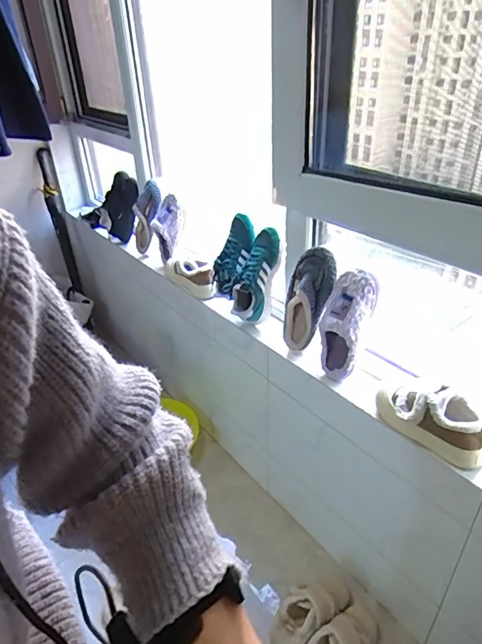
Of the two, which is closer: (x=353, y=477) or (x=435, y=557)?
(x=435, y=557)

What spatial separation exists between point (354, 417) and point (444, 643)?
575 mm

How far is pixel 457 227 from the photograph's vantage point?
2.552 ft

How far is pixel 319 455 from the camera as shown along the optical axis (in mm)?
1241

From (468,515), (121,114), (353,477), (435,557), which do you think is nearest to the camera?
(468,515)

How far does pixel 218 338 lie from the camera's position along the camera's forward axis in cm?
142.4

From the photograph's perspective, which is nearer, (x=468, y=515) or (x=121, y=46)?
(x=468, y=515)

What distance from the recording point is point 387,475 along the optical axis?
40.83 inches

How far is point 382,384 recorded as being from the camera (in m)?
1.087

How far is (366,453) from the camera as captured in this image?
106.8 cm

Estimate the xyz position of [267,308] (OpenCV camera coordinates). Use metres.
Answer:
(0.073, -0.038, 1.274)

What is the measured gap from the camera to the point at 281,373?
1.227 m

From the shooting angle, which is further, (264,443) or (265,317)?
(264,443)

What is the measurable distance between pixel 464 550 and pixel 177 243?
3.779 ft

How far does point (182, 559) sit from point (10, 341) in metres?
0.177

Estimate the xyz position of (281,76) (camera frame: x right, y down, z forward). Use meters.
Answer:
(0.074, -0.449, 0.840)

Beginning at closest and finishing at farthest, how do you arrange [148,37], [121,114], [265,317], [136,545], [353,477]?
[136,545] < [353,477] < [265,317] < [148,37] < [121,114]

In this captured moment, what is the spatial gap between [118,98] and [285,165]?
1139 millimetres

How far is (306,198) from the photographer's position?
0.961 meters

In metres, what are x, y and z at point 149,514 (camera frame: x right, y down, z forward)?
(-0.060, 0.127, 0.303)

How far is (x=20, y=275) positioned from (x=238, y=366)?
3.883 ft

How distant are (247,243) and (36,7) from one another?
133.4 cm

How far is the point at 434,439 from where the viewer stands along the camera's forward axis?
0.898m
